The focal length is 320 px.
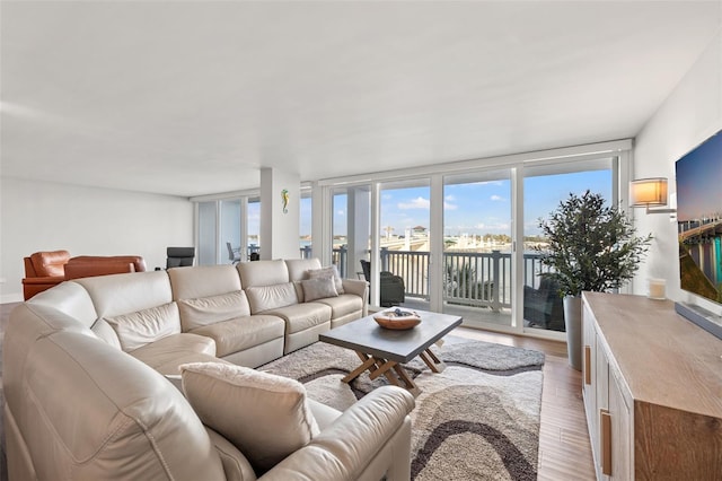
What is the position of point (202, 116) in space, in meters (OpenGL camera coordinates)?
(-1.47, 1.15, -2.99)

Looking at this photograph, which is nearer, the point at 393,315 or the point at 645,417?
the point at 645,417

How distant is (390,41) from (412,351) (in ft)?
6.41

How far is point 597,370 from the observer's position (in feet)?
5.51

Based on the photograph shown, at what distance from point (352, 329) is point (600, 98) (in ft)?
8.89

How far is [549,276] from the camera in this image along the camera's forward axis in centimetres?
326

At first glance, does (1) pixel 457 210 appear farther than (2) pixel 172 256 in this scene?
No

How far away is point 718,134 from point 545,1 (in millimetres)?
951

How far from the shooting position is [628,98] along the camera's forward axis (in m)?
2.51

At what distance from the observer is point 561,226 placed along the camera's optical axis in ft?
10.2

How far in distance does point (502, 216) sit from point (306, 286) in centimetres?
278

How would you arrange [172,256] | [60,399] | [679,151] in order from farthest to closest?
[172,256] → [679,151] → [60,399]

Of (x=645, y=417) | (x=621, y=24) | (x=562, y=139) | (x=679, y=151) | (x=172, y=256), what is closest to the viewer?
(x=645, y=417)

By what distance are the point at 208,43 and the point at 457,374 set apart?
304 cm

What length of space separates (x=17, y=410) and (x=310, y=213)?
5.28 metres

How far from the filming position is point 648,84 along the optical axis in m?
2.28

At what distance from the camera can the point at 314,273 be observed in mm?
4387

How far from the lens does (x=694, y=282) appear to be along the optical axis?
1.65 metres

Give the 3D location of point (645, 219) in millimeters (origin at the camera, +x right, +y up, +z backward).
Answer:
(2688, 197, -3041)

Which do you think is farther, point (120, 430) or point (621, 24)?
point (621, 24)

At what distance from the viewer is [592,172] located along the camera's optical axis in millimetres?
3850

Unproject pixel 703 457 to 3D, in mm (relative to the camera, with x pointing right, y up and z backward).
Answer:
(830, -526, -781)

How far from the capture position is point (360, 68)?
2.10 m
